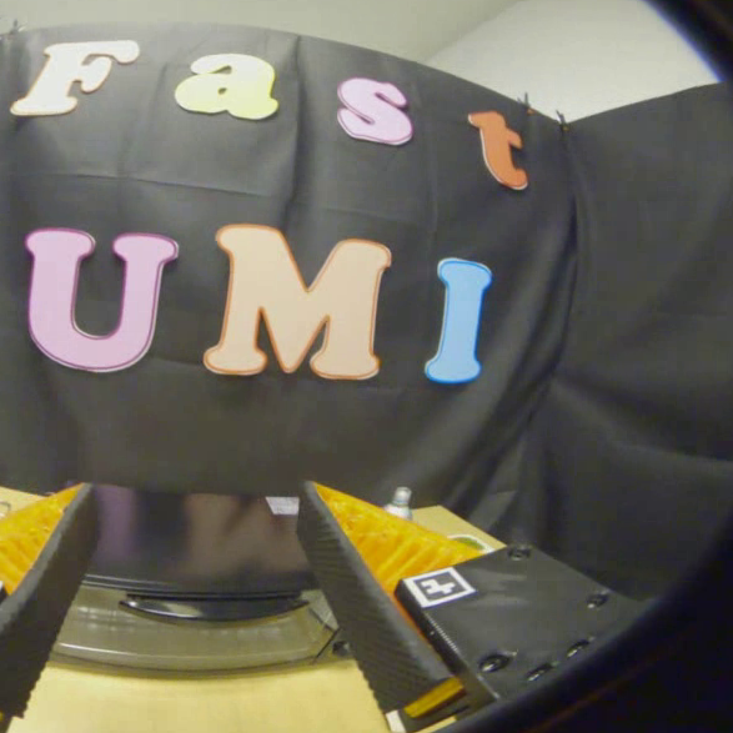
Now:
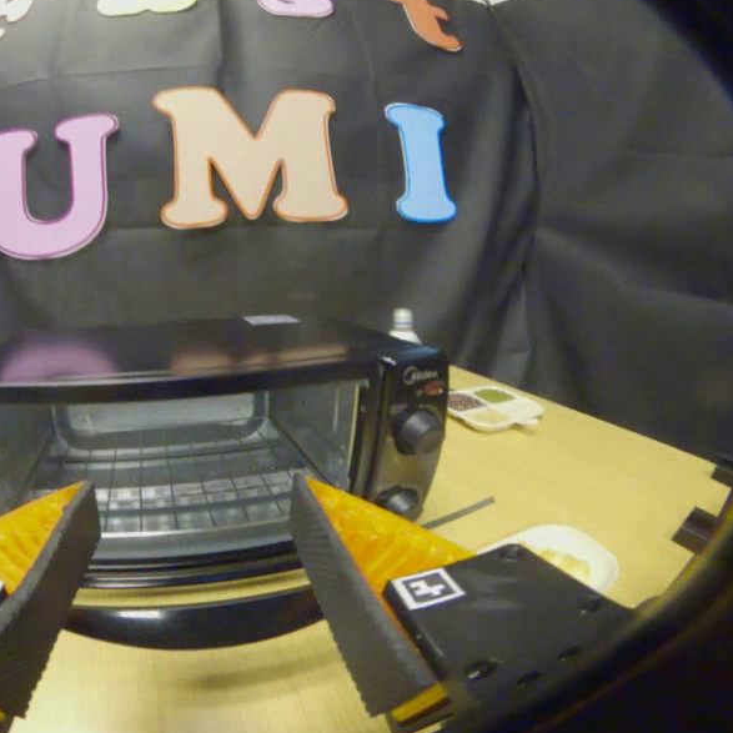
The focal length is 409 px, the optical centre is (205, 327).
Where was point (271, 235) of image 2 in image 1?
[303, 386]
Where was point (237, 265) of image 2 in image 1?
[267, 410]
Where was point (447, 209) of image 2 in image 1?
[471, 370]
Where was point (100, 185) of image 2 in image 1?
[150, 312]
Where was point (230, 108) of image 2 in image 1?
[289, 252]
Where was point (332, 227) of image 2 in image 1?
[361, 385]
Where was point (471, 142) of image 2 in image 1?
[512, 298]
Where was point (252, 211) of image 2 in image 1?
[290, 365]
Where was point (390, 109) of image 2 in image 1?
[443, 265]
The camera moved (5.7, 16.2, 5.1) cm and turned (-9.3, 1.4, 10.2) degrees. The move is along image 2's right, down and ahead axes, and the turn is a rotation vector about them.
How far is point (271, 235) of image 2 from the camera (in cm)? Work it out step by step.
Match in image 1: (303, 386)
Lens distortion: too large to triangulate
Estimated depth ≈ 72.2 cm
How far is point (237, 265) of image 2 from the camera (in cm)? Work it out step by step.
Match in image 1: (267, 410)
Lens distortion: too large to triangulate
Estimated depth ≈ 72.6 cm
